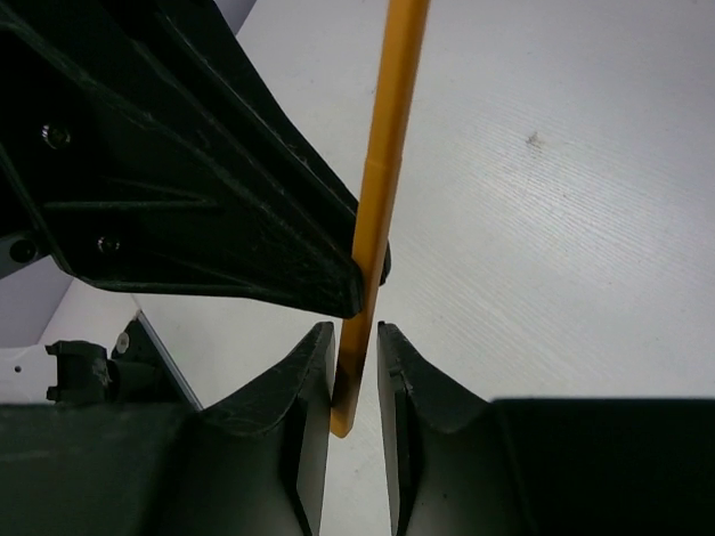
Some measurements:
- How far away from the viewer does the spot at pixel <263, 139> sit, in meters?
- 0.103 meters
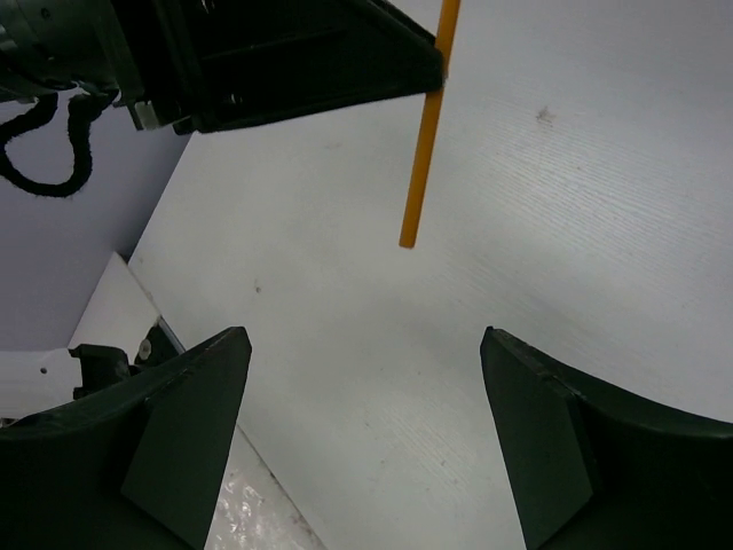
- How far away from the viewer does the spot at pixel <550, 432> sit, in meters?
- 0.092 meters
